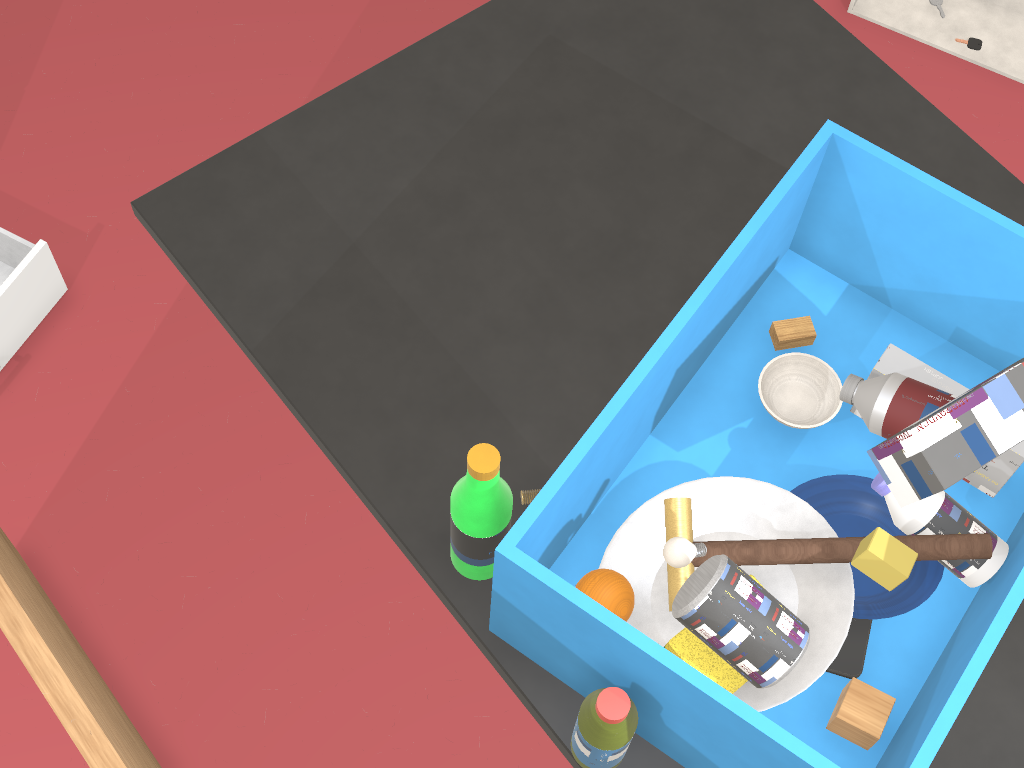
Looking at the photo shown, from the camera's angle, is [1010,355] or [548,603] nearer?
[548,603]

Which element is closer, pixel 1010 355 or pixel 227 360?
pixel 1010 355

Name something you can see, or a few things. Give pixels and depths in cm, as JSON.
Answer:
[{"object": "cube", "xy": [861, 713], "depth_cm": 135.2}]

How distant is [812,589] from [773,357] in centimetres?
30.5

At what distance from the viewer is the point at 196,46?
2.596 meters

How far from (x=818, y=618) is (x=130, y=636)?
43.64 inches

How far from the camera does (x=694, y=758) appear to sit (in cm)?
132.9

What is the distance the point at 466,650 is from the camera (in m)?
2.069

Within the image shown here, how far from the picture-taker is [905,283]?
1.578m

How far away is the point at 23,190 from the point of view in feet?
7.967

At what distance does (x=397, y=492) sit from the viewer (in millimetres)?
1495

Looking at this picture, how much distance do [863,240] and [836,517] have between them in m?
0.316

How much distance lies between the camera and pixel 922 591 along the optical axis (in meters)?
1.408

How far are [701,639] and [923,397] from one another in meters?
0.347

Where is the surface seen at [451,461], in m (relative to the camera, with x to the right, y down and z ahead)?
(-0.065, 0.084, 1.515)

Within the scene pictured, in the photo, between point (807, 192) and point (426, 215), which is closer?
point (807, 192)

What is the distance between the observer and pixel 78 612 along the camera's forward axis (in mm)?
2074

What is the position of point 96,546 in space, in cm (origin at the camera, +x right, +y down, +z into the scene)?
(-62.8, 24.6, 212.4)
